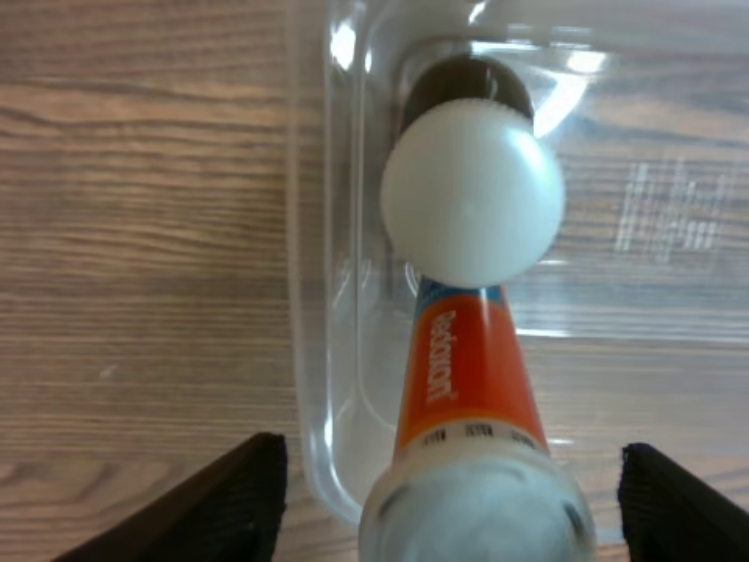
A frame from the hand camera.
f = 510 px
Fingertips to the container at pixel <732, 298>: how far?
17.0 centimeters.
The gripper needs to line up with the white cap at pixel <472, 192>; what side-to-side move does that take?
Right: 0.4 centimeters.
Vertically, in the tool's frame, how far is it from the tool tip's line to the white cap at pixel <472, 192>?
Up: 5.1 centimeters.
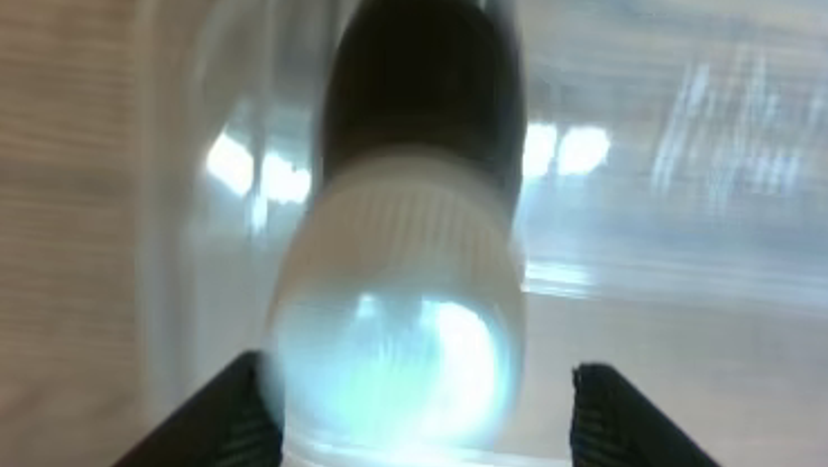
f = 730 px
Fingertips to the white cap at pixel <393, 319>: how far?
2.4 centimeters.
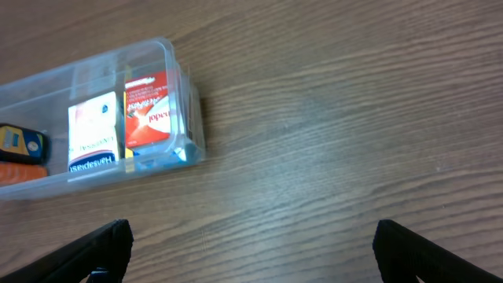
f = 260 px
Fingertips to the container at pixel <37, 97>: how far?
38.1 centimeters.
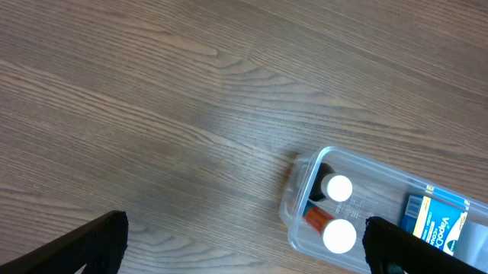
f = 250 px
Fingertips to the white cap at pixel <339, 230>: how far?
19.2 centimeters.
